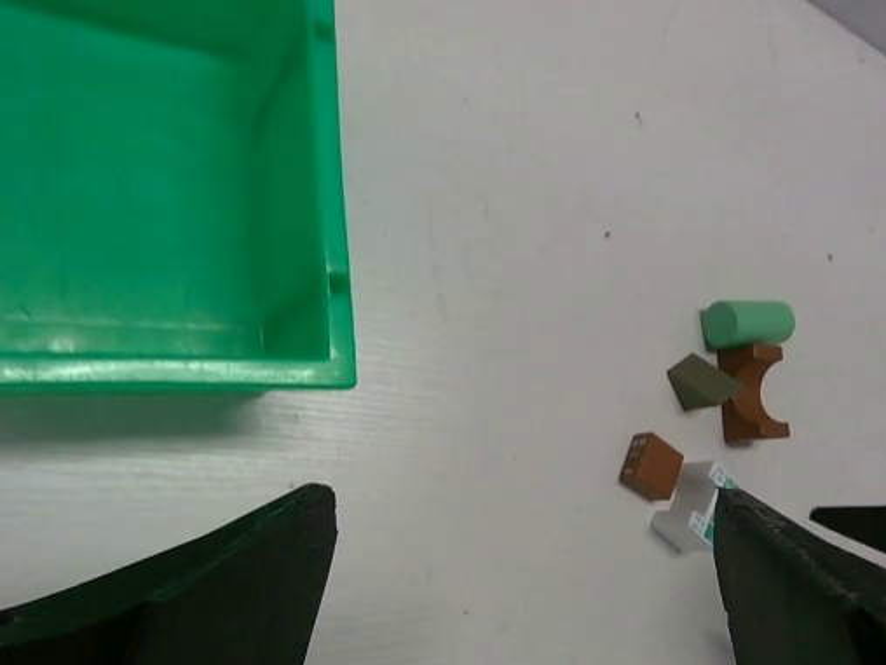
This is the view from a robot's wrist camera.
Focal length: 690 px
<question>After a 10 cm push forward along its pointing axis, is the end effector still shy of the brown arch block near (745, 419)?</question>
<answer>Yes.</answer>
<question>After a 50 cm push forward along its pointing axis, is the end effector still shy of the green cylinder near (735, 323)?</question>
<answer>No.</answer>
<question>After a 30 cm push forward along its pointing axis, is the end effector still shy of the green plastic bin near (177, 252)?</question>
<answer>No.</answer>
